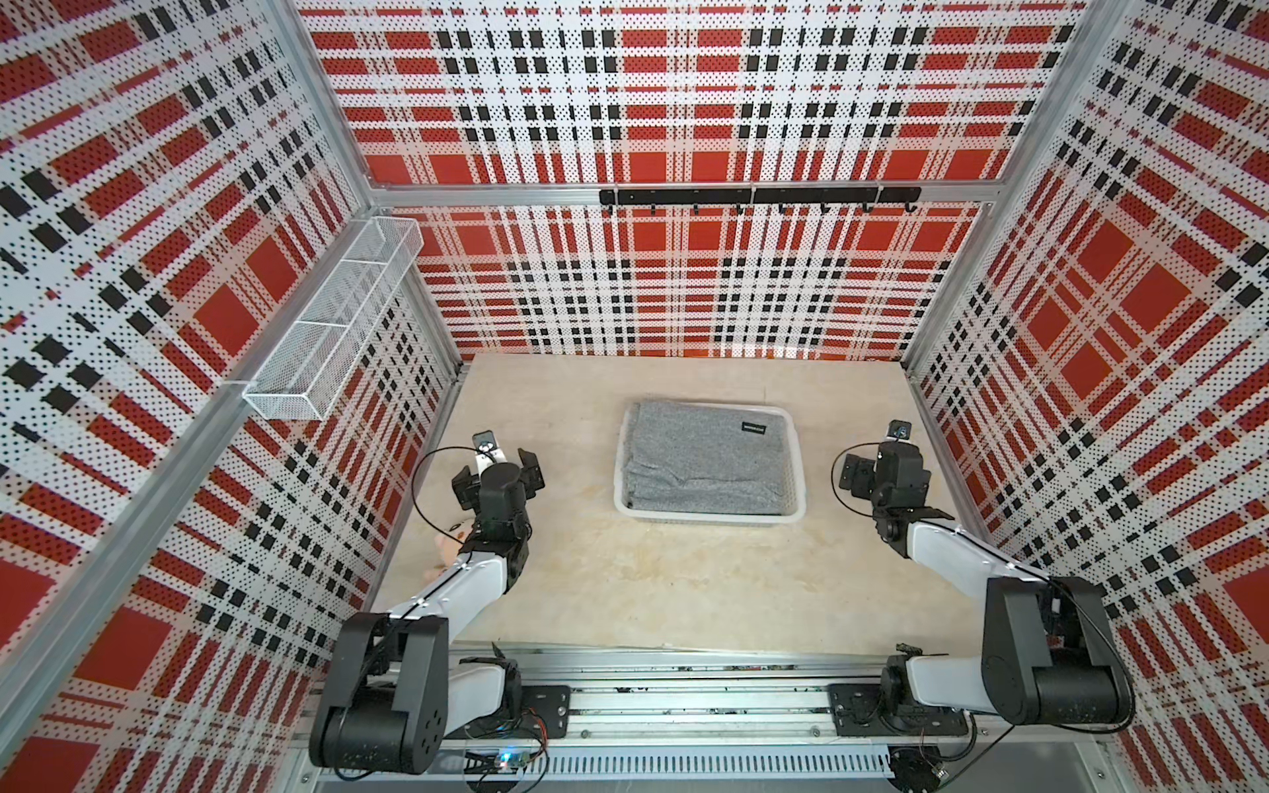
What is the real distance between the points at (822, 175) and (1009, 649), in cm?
81.1
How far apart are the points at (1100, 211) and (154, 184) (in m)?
1.258
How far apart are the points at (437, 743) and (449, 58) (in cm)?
92.5
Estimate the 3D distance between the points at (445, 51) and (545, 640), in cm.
96.5
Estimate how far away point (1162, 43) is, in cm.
64.9
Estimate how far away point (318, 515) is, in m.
0.793
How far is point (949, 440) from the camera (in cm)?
113.5
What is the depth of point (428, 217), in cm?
96.6
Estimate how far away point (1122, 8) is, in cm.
69.7
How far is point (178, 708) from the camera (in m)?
0.562
